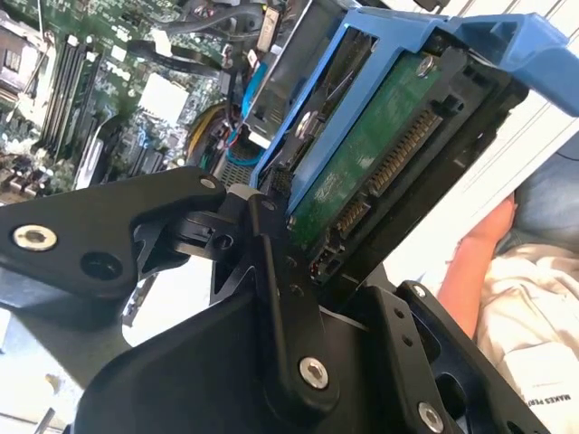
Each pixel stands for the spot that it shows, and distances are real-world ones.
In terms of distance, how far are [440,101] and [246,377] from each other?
0.074 m

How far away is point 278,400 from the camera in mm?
60

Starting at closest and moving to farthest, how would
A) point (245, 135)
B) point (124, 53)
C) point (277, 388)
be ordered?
point (277, 388) < point (245, 135) < point (124, 53)

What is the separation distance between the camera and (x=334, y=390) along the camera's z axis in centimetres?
6.4

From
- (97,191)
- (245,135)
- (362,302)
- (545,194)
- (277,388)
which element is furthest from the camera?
(545,194)

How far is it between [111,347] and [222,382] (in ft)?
0.069

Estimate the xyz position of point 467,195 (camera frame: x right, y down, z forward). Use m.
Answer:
(0.246, -0.029, 0.492)

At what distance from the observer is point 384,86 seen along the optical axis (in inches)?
4.21

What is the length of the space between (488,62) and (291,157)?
86 mm

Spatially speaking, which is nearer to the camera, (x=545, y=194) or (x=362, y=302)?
(x=362, y=302)

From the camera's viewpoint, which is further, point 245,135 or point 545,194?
point 545,194

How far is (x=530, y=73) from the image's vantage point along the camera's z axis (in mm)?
70

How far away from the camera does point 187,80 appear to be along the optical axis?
392 mm

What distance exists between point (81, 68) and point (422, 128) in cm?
39.1

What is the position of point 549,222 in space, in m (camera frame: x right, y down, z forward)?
(0.545, 0.013, 0.740)

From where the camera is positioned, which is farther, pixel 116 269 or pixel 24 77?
pixel 24 77

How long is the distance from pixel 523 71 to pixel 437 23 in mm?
30

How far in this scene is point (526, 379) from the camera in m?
0.585

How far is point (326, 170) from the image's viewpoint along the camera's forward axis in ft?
0.395

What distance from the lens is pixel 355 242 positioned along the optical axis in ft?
0.333

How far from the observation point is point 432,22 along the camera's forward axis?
92mm

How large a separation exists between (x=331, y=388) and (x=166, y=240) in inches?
2.46

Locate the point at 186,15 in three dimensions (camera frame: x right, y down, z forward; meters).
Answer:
(-0.103, -0.203, 0.358)
